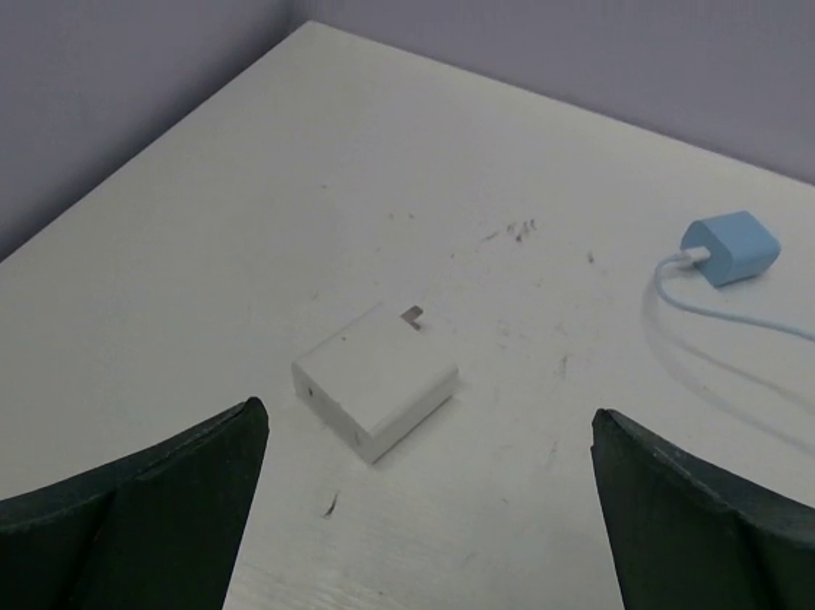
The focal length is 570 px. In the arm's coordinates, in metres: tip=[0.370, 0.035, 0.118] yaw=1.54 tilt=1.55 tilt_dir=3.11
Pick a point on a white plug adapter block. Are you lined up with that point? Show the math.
White plug adapter block: pixel (376, 377)
Going straight down, the gripper lands at: (395, 558)
Offset right in the picture: about -0.015 m
Offset up in the picture: about 0.071 m
Picture right, in the arm's axes = (cos(yaw), sin(yaw)) = (cos(1.54), sin(1.54)) = (0.031, 1.000)
Picture up, in the arm's axes = (-sin(yaw), cos(yaw)) = (-1.000, 0.031)
Move = offset right * picture right + offset up * picture up = -0.015 * (0.031, 1.000) + 0.071 * (-1.000, 0.031) = (-0.071, -0.013) m
New position = tip + move = (0.370, 0.035) + (-0.071, -0.013) = (0.299, 0.022) m
Distance to move = sqrt((-0.071)^2 + (-0.013)^2) = 0.072 m
Lined up (within 0.02 m)? 0.072 >= 0.02, so no
